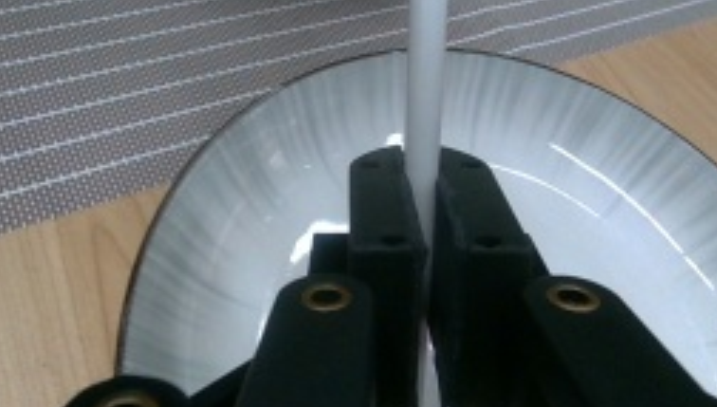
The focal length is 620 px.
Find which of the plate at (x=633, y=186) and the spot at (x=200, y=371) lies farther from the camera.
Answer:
plate at (x=633, y=186)
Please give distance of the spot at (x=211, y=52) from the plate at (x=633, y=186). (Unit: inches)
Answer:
5.9
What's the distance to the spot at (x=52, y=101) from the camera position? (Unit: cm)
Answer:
19.8
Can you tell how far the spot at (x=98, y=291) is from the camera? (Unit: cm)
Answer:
16.9
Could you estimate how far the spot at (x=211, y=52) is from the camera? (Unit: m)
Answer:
0.223
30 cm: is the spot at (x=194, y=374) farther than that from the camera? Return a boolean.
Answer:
false
